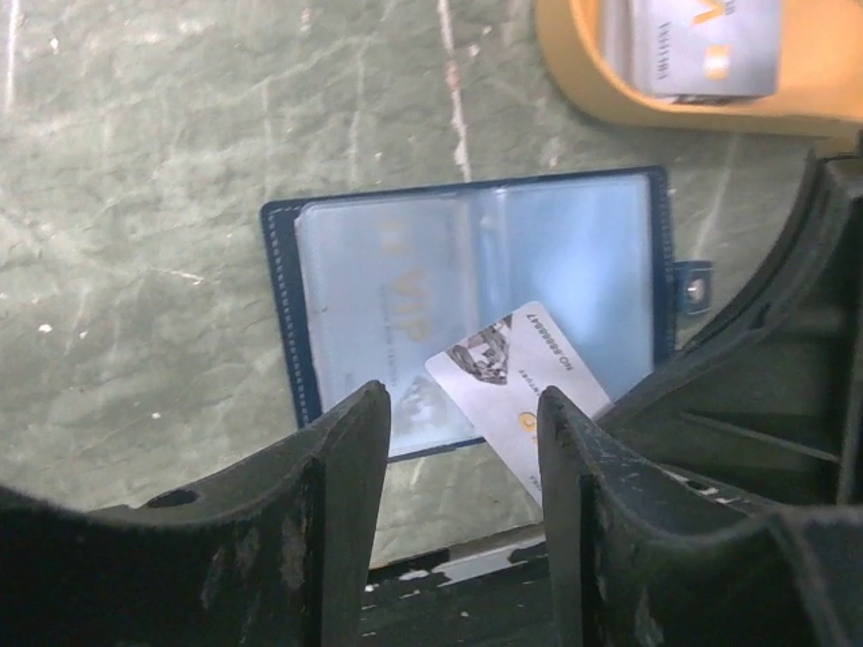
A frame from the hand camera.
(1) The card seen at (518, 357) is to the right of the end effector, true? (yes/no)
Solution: Yes.
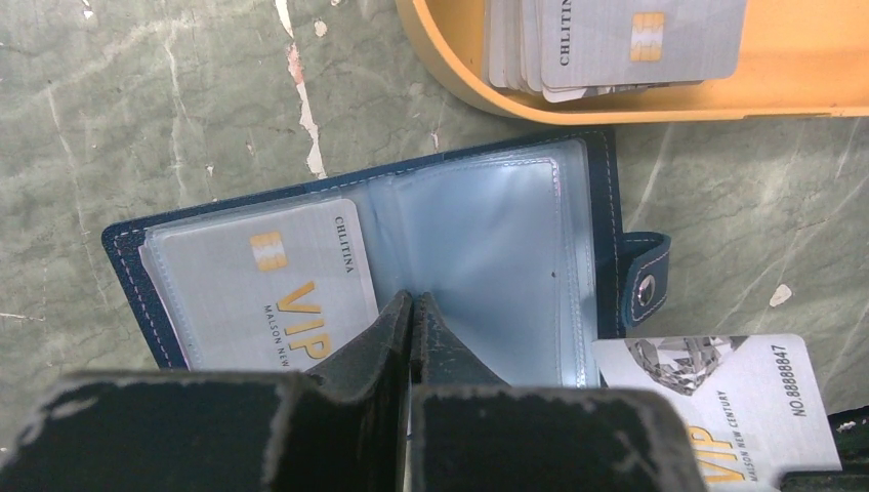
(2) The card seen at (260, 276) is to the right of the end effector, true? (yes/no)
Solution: No.
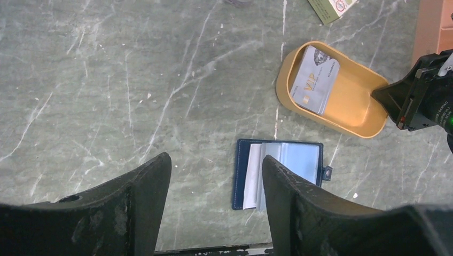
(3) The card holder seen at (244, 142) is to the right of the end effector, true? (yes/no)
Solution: Yes.
